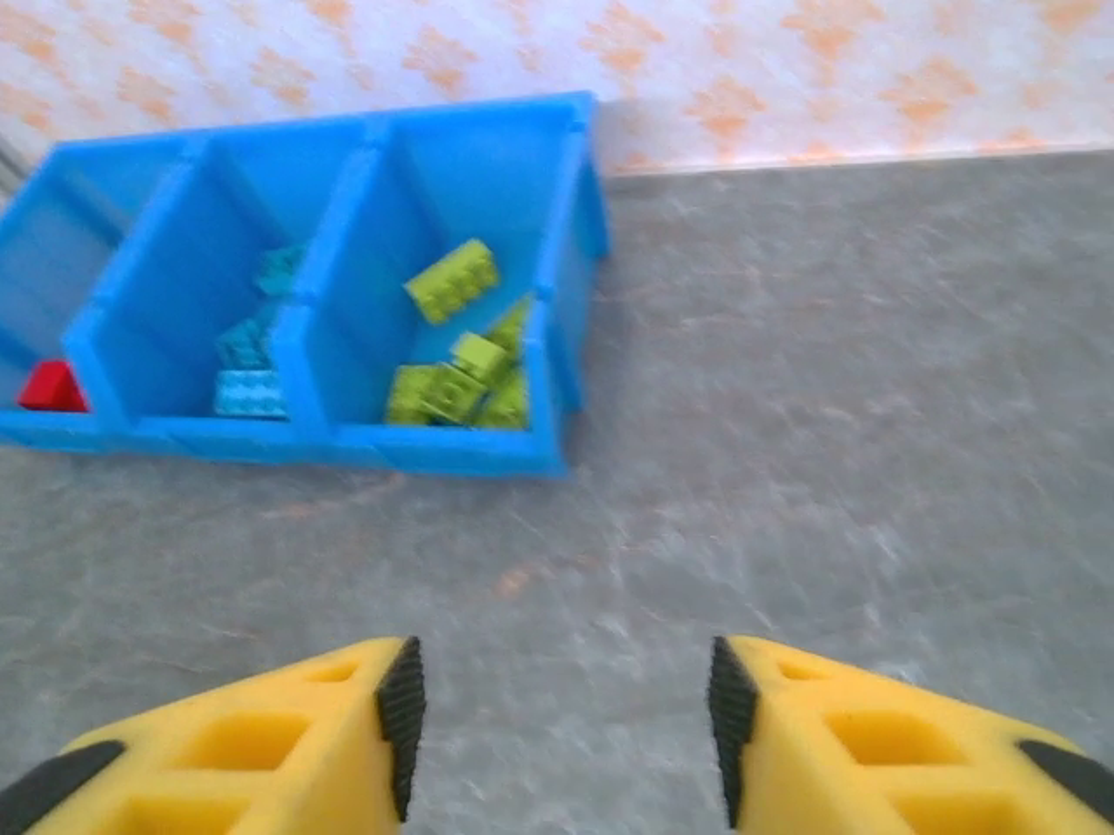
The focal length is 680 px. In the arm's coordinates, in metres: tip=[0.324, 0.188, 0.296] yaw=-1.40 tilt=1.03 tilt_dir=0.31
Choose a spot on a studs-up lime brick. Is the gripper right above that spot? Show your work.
Studs-up lime brick: at (465, 270)
Spot straight below the gripper: (699, 790)
Error right in the picture ≈ -0.132 m
Error up in the picture ≈ 0.332 m
Picture right, in the arm's axes = (cos(yaw), sin(yaw)) = (cos(-1.40), sin(-1.40)) = (0.170, -0.985)
Picture up, in the arm's axes = (-sin(yaw), cos(yaw)) = (0.985, 0.170)
Move = error right * picture right + error up * picture up = -0.132 * (0.170, -0.985) + 0.332 * (0.985, 0.170) = (0.305, 0.186) m
Goal = tip + move = (0.324, 0.188) + (0.305, 0.186) = (0.629, 0.374) m
Length of the move = sqrt(0.305^2 + 0.186^2) = 0.357 m
Lined up (within 0.02 m)? 0.357 >= 0.02, so no
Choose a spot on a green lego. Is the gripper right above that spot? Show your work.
Green lego: at (477, 357)
Spot straight below the gripper: (699, 790)
Error right in the picture ≈ -0.116 m
Error up in the picture ≈ 0.249 m
Picture right, in the arm's axes = (cos(yaw), sin(yaw)) = (cos(-1.40), sin(-1.40)) = (0.170, -0.985)
Picture up, in the arm's axes = (-sin(yaw), cos(yaw)) = (0.985, 0.170)
Move = error right * picture right + error up * picture up = -0.116 * (0.170, -0.985) + 0.249 * (0.985, 0.170) = (0.226, 0.157) m
Goal = tip + move = (0.324, 0.188) + (0.226, 0.157) = (0.550, 0.345) m
Length of the move = sqrt(0.226^2 + 0.157^2) = 0.275 m
Lined up (within 0.02 m)? 0.275 >= 0.02, so no
